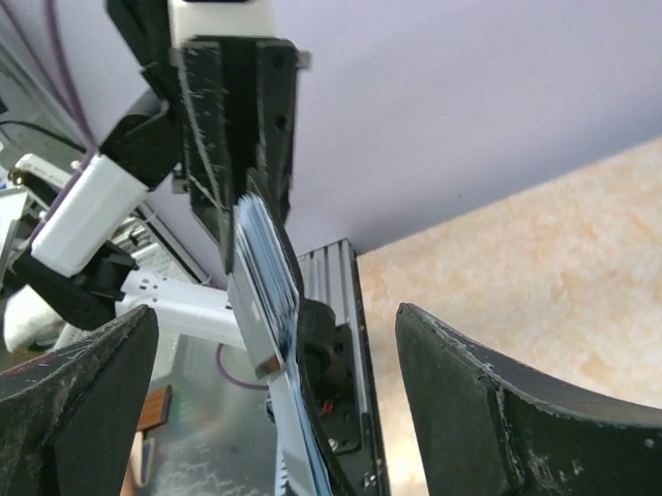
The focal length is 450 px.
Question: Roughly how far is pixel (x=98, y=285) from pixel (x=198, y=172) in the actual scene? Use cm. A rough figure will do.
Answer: That's roughly 31 cm.

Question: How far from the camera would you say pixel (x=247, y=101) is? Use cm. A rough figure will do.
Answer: 25 cm or so.

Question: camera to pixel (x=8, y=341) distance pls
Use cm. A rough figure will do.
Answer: It's 230 cm away.

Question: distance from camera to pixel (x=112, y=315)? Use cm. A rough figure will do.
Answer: Pixel (x=112, y=315) sits about 49 cm away.

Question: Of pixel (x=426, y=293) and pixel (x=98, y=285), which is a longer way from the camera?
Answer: Pixel (x=426, y=293) sits farther back.

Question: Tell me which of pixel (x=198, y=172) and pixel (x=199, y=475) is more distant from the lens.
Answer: Pixel (x=199, y=475) sits farther back.

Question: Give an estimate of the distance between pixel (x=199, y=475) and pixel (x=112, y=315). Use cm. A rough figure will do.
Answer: It's about 27 cm.

